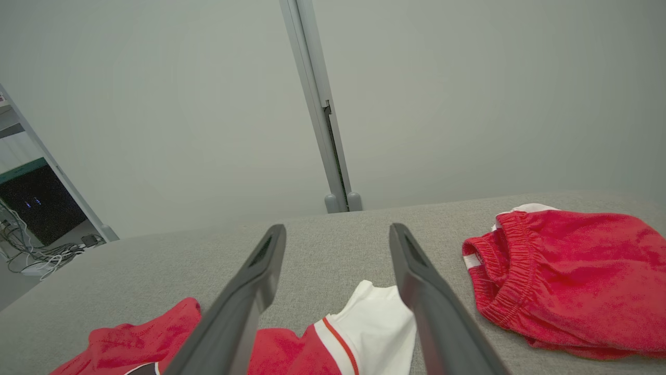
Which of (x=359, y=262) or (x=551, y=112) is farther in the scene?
(x=551, y=112)

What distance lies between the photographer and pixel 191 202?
0.896 metres

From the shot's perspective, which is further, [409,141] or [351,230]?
[409,141]

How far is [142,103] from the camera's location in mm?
725

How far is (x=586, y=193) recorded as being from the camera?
354mm

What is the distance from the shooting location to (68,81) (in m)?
0.719

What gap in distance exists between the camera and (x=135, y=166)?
0.852 m

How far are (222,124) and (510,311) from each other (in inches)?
30.03

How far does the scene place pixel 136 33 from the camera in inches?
24.56

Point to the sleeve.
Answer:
(375, 317)

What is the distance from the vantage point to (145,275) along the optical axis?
38.7cm

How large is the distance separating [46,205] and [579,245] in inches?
107.58

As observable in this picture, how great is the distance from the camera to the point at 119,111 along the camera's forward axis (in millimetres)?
750

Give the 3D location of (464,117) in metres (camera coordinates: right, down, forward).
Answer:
(0.317, -0.218, 0.605)

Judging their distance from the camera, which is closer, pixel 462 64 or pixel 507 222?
pixel 507 222

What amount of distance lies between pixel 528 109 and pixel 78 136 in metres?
1.318

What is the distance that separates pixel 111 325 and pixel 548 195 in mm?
617

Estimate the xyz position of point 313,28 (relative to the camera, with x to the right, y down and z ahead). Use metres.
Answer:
(-0.041, -0.400, 0.560)
